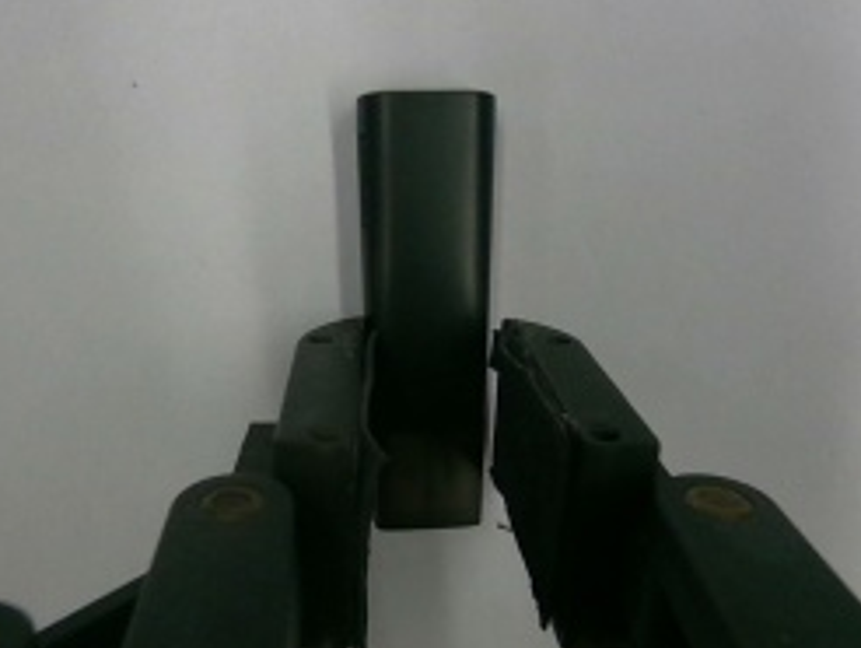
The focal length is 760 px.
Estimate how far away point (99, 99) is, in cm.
10.6
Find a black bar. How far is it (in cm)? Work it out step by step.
Location: (425, 127)
Edges: (425, 92), (425, 527)
Size in the image = 527 - 92 = 435 px
Actual size: about 5.2 cm
Depth = focal length * actual size / size in the image = 760 * 5.2 / 435 = 9.1 cm
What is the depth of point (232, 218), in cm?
11.0
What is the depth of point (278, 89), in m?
0.107
